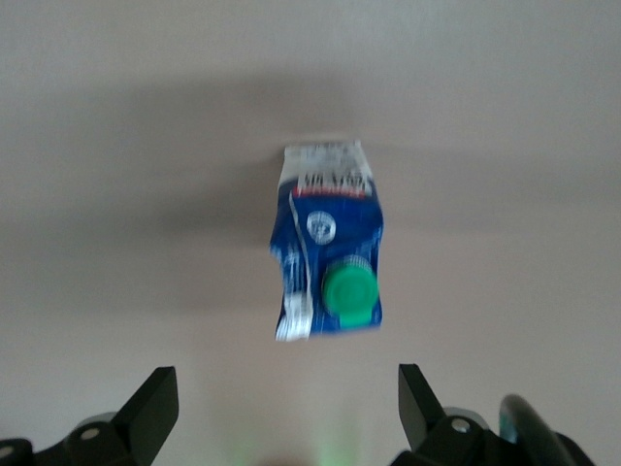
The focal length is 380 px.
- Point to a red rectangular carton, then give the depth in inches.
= No red rectangular carton in view
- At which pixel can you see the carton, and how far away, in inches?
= column 330, row 253, 8.2 in
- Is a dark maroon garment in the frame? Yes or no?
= No
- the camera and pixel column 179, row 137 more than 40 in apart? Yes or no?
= No
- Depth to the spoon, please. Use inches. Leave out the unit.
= Spoon not visible
